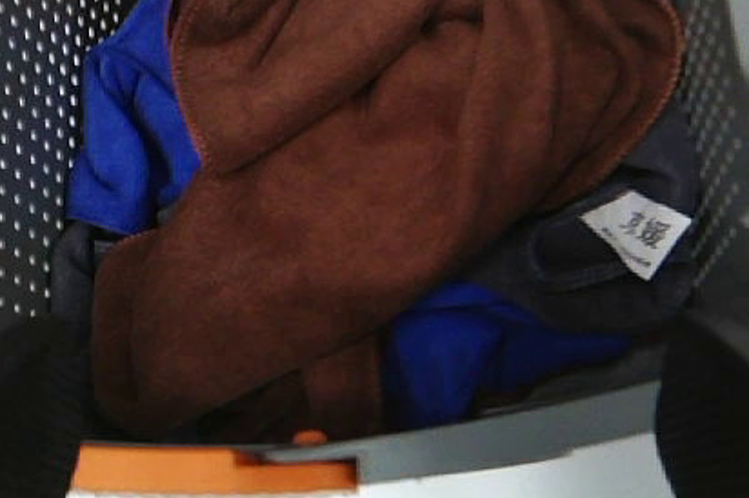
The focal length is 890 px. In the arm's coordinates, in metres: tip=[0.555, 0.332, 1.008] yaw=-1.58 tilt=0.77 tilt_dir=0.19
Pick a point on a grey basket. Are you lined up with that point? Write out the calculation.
Grey basket: pixel (8, 55)
Spot straight below the gripper: (429, 429)
Gap right in the image ≈ -0.162 m
Gap up in the image ≈ 0.139 m
Image right, in the arm's axes = (cos(yaw), sin(yaw)) = (cos(-1.58), sin(-1.58)) = (-0.009, -1.000)
Image up, in the arm's axes = (-sin(yaw), cos(yaw)) = (1.000, -0.009)
Move = gap right × image right + gap up × image up = -0.162 × (-0.009, -1.000) + 0.139 × (1.000, -0.009) = (0.140, 0.161) m
Goal = tip + move = (0.555, 0.332) + (0.140, 0.161) = (0.695, 0.493) m
Distance to move = √(0.140² + 0.161²) = 0.213 m
Lined up (within 0.02 m)? 0.213 ≥ 0.02, so no
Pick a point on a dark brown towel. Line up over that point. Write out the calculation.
Dark brown towel: pixel (408, 91)
Spot straight below the gripper: (429, 429)
Gap right in the image ≈ -0.014 m
Gap up in the image ≈ 0.121 m
Image right, in the arm's axes = (cos(yaw), sin(yaw)) = (cos(-1.58), sin(-1.58)) = (-0.009, -1.000)
Image up, in the arm's axes = (-sin(yaw), cos(yaw)) = (1.000, -0.009)
Move = gap right × image right + gap up × image up = -0.014 × (-0.009, -1.000) + 0.121 × (1.000, -0.009) = (0.121, 0.013) m
Goal = tip + move = (0.555, 0.332) + (0.121, 0.013) = (0.676, 0.345) m
Distance to move = √(0.121² + 0.013²) = 0.122 m
Already lined up (within 0.02 m)? 0.122 ≥ 0.02, so no
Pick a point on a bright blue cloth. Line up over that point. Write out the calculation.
Bright blue cloth: pixel (126, 155)
Spot straight below the gripper: (429, 429)
Gap right in the image ≈ -0.134 m
Gap up in the image ≈ 0.116 m
Image right, in the arm's axes = (cos(yaw), sin(yaw)) = (cos(-1.58), sin(-1.58)) = (-0.009, -1.000)
Image up, in the arm's axes = (-sin(yaw), cos(yaw)) = (1.000, -0.009)
Move = gap right × image right + gap up × image up = -0.134 × (-0.009, -1.000) + 0.116 × (1.000, -0.009) = (0.117, 0.133) m
Goal = tip + move = (0.555, 0.332) + (0.117, 0.133) = (0.672, 0.465) m
Distance to move = √(0.117² + 0.133²) = 0.177 m
Already lined up (within 0.02 m)? 0.177 ≥ 0.02, so no
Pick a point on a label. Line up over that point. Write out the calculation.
Label: pixel (637, 233)
Spot straight below the gripper: (429, 429)
Gap right in the image ≈ 0.064 m
Gap up in the image ≈ 0.075 m
Image right, in the arm's axes = (cos(yaw), sin(yaw)) = (cos(-1.58), sin(-1.58)) = (-0.009, -1.000)
Image up, in the arm's axes = (-sin(yaw), cos(yaw)) = (1.000, -0.009)
Move = gap right × image right + gap up × image up = 0.064 × (-0.009, -1.000) + 0.075 × (1.000, -0.009) = (0.074, -0.065) m
Goal = tip + move = (0.555, 0.332) + (0.074, -0.065) = (0.629, 0.267) m
Distance to move = √(0.074² + (-0.065)²) = 0.098 m
Already lined up (within 0.02 m)? 0.098 ≥ 0.02, so no
